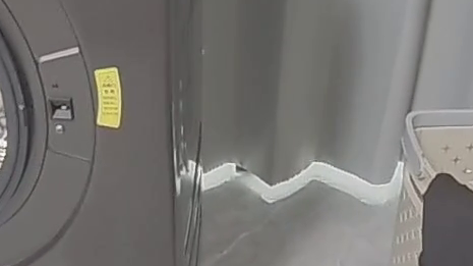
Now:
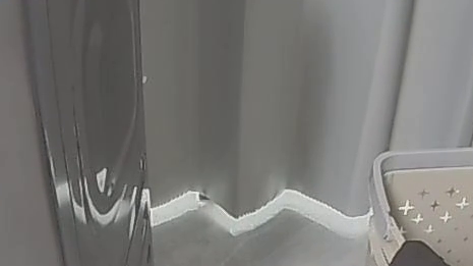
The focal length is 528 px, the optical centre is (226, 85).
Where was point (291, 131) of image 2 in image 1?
[322, 107]
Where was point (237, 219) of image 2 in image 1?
[272, 187]
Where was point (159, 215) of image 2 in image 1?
[206, 181]
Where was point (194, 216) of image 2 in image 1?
[232, 185]
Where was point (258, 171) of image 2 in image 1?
[292, 143]
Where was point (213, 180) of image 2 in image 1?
[250, 152]
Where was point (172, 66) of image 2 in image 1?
[218, 45]
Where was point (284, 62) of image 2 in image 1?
[317, 42]
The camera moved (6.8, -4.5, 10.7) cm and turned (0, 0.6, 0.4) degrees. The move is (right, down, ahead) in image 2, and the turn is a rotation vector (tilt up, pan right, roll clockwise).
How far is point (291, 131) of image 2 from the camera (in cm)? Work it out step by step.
Match in image 1: (322, 107)
Lens distortion: small
With the camera's turn undone = (322, 107) rotated by (0, -0.6, -0.4) degrees = (316, 106)
Disparity in x = 316 - 291 = 25 px
Pixels from centre = 316 - 226 = 90 px
Depth = (focal length * move right - pixels from centre * move ahead) / disparity = (528 * 6.8 - 90 * 10.7) / 25 = (3590.4 - 963) / 25 = 2627.4 / 25 = 105.1 cm
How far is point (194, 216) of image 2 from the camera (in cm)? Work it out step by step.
Match in image 1: (232, 185)
Lens distortion: small
With the camera's turn undone = (232, 185) rotated by (0, -0.6, -0.4) degrees = (227, 185)
Disparity in x = 227 - 194 = 33 px
Pixels from centre = 227 - 226 = 1 px
Depth = (focal length * move right - pixels from centre * move ahead) / disparity = (528 * 6.8 - 1 * 10.7) / 33 = (3590.4 - 10.7) / 33 = 3579.7 / 33 = 108.5 cm
